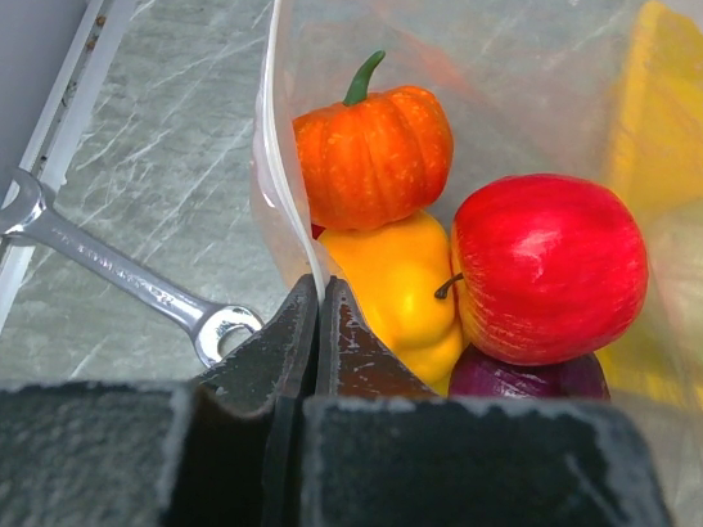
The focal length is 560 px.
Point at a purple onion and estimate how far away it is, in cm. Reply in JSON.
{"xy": [527, 377], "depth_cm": 22.3}
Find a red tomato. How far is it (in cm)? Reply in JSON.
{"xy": [549, 265], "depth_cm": 19.5}
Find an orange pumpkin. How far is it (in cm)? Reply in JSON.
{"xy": [373, 156], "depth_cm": 22.7}
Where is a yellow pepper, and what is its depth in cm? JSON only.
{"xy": [392, 284], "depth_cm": 23.0}
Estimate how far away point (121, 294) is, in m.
0.35
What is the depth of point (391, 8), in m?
0.18
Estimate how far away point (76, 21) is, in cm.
43.7
